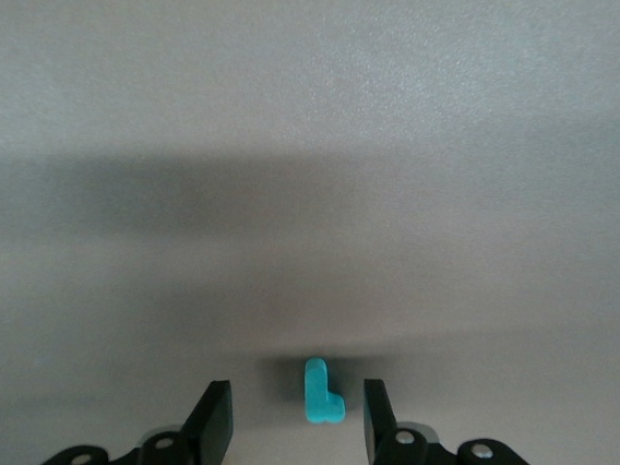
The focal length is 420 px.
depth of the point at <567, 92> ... 5.9 inches.
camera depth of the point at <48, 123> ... 6.0 inches.
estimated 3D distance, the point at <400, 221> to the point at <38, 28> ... 5.6 inches.
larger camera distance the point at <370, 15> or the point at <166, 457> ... The point at <370, 15>.
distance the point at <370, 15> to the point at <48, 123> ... 4.7 inches.
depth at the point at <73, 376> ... 6.9 inches.
